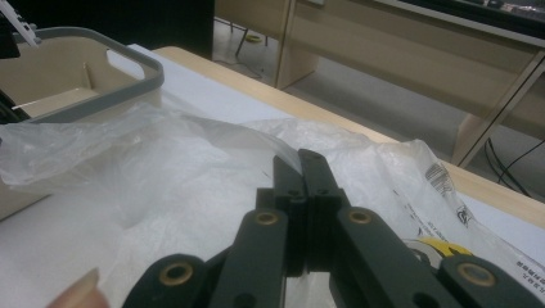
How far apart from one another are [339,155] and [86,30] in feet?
1.246

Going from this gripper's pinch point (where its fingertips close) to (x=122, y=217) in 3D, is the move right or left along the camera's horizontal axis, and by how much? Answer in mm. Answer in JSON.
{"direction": "left", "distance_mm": 151}

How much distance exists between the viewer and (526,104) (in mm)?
1259

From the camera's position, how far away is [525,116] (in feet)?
4.203

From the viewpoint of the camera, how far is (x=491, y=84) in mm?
1299

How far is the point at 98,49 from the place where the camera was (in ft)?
1.282

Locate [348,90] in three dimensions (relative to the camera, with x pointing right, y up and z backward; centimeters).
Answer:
(60.1, 49.7, -218.3)

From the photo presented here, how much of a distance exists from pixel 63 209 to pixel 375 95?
2.221m

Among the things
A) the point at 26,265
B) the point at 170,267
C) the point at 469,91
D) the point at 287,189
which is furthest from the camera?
the point at 469,91

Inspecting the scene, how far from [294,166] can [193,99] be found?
38.6cm

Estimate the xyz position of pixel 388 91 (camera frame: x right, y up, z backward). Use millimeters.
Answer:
(949, 507, -2266)

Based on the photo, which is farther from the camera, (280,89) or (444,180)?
(280,89)

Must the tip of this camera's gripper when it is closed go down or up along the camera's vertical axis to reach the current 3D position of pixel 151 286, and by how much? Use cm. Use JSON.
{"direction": "down", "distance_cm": 1.8}

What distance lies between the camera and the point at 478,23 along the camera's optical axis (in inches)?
45.86

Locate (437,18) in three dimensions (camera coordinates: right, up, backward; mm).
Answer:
(759, 622, -1271)

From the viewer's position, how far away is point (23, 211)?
0.260 meters

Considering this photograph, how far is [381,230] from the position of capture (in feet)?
0.210

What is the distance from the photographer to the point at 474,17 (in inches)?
46.47

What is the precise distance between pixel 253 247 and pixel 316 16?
67.56 inches

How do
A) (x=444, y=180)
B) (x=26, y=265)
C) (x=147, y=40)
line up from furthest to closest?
(x=147, y=40) → (x=444, y=180) → (x=26, y=265)

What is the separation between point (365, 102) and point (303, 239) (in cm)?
215.1

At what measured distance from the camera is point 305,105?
524 millimetres

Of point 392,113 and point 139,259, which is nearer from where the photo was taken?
point 139,259

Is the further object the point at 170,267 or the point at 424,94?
the point at 424,94

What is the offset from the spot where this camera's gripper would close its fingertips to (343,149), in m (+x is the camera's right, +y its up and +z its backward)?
(0.067, 0.011, -0.182)

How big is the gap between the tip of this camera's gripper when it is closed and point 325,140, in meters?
0.195

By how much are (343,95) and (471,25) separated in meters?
0.972
